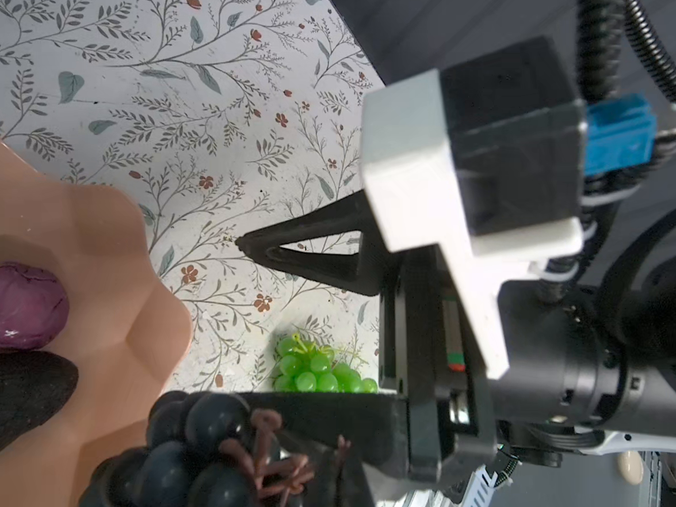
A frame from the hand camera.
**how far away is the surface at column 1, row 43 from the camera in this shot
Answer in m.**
0.314

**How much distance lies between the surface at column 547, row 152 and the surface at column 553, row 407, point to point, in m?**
0.110

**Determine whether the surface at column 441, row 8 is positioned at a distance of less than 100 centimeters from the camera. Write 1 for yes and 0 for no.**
1

